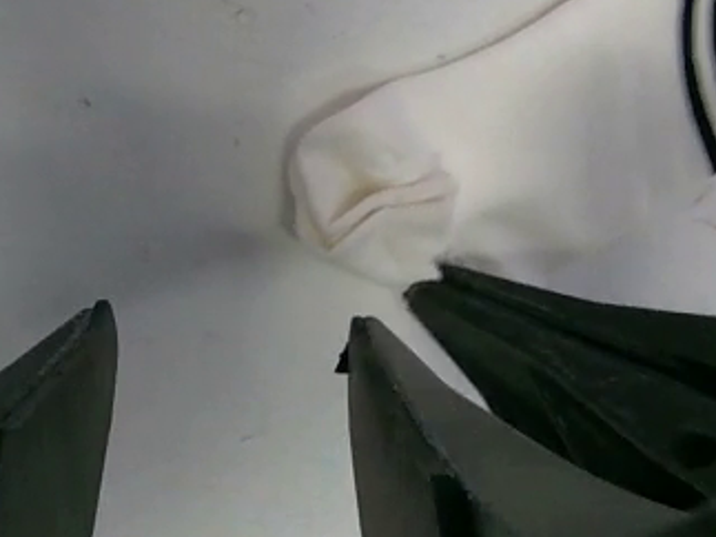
the spot at pixel (65, 87) vs the spot at pixel (628, 198) closest: spot at pixel (65, 87)
the spot at pixel (262, 491) / the spot at pixel (628, 198) distance (cm): 13.5
the spot at pixel (417, 43) z-depth (cm): 19.8
